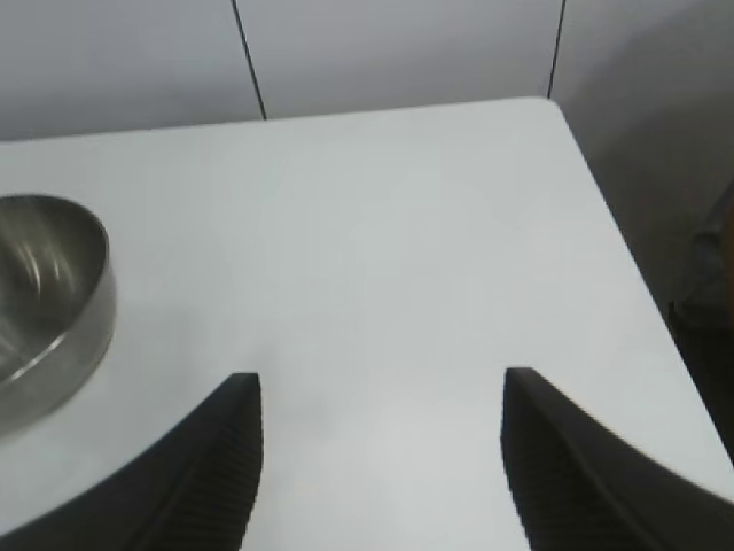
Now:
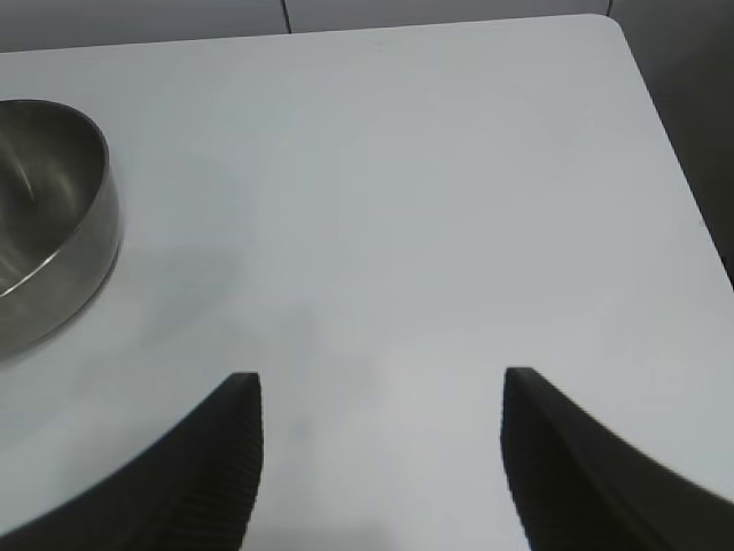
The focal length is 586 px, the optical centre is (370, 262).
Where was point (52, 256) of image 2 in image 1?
[59, 339]
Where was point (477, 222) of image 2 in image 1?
[441, 290]
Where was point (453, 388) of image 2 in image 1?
[425, 445]
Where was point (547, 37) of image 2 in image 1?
[497, 121]
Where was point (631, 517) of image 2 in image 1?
on the gripper
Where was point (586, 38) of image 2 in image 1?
[531, 121]
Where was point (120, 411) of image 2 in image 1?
hidden
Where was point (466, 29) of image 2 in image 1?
[425, 114]
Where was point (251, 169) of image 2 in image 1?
[235, 247]
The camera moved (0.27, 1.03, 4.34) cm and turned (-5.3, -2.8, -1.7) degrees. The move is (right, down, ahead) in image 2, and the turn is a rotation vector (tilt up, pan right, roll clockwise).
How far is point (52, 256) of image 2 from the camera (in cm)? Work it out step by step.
In image 1: (59, 339)
Lens distortion: small
Without the rotation = (59, 339) rotated by (5.3, 2.8, 1.7) degrees = (96, 275)
Parallax in x = 96 - 52 = 44 px
Pixels from centre = 96 - 370 = -274 px
Depth = (focal length * move right - pixels from centre * move ahead) / parallax = (586 * 0.27 - (-274) * 4.34) / 44 = (158.22 - (-1189.16)) / 44 = 1347.38 / 44 = 30.6 cm
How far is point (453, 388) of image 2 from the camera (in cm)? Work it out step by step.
In image 1: (425, 445)
Lens distortion: small
Without the rotation = (425, 445) rotated by (5.3, 2.8, 1.7) degrees = (448, 390)
Parallax in x = 448 - 453 = -5 px, too small to triangulate
Depth: about 33.0 cm
